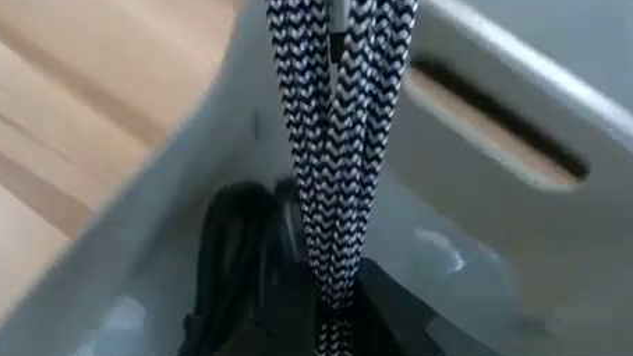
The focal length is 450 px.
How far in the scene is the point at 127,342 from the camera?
0.147 meters

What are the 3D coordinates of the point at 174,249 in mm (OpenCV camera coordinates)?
(-51, 26, 159)

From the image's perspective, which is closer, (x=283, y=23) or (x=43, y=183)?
(x=283, y=23)

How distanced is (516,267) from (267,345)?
147mm

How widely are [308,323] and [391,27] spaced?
4.8 centimetres

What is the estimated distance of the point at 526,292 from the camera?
18.0cm

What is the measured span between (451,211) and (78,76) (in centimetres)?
15.6

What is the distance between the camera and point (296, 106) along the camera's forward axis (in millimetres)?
76

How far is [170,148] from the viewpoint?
0.168 metres

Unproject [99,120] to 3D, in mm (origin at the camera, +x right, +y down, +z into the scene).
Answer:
(-83, -22, 169)

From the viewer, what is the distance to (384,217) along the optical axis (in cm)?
17.7

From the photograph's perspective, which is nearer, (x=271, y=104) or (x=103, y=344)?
(x=103, y=344)

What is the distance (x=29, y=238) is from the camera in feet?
0.500

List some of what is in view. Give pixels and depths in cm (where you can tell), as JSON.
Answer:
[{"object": "braided cable", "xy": [336, 145]}, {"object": "white bin", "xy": [501, 242], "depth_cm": 18.1}]

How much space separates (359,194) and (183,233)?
0.100m

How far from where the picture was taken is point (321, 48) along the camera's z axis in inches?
2.89

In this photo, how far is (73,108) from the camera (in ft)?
0.554

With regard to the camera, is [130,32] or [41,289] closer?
[41,289]
